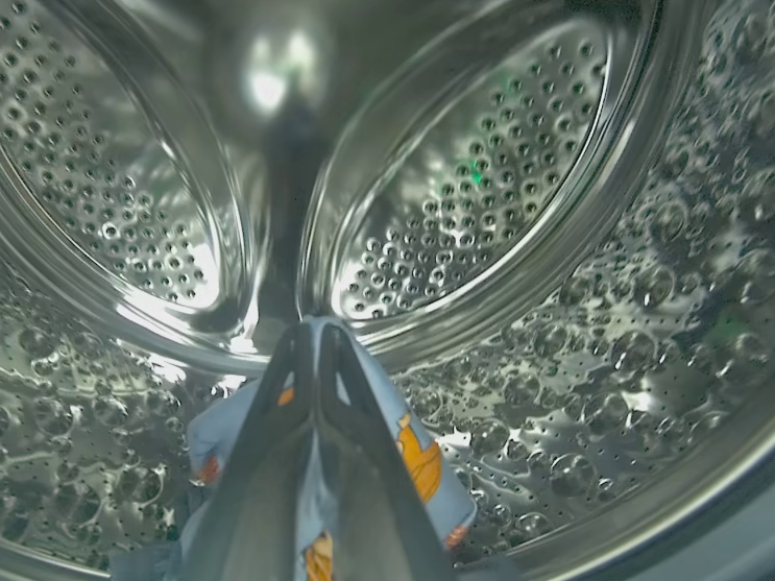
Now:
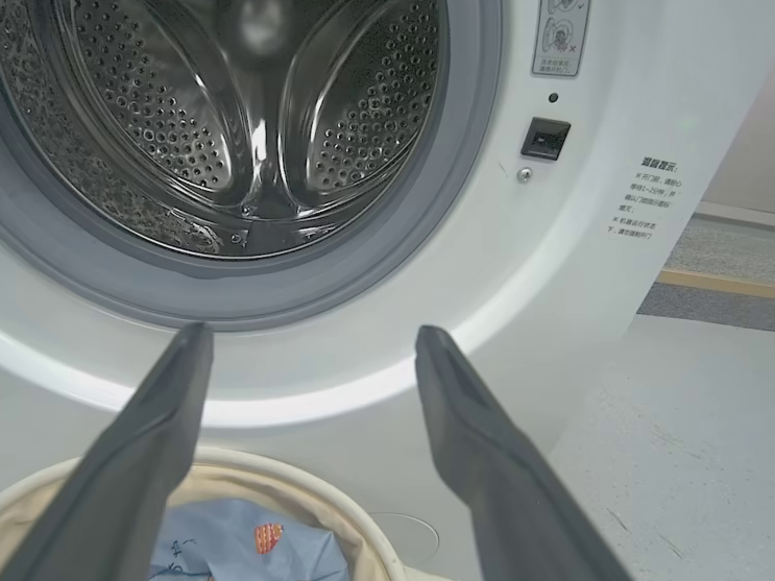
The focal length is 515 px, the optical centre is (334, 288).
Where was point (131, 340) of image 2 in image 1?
out of view
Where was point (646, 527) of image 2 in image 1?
out of view
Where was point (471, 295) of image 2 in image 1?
out of view
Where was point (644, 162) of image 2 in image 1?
out of view
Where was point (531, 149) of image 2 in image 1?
out of view
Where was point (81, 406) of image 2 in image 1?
out of view
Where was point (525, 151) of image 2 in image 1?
out of view
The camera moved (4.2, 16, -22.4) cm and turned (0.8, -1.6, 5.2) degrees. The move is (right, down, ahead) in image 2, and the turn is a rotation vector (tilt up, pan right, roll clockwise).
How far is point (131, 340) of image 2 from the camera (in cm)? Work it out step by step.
Same point in image 1: out of view, so can't triangulate
Depth by eye: about 37.8 cm
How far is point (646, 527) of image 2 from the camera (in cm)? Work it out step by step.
Same point in image 1: out of view, so can't triangulate
Depth by eye: about 64.8 cm
